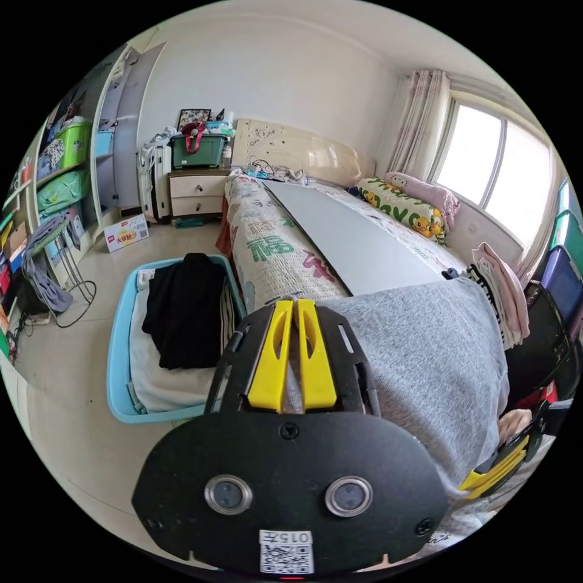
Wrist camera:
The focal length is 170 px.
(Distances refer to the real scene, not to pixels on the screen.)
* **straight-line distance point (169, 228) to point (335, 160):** 3.59 m
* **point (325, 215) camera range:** 1.01 m
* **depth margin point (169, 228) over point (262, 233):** 1.47 m
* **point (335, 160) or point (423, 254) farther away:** point (335, 160)
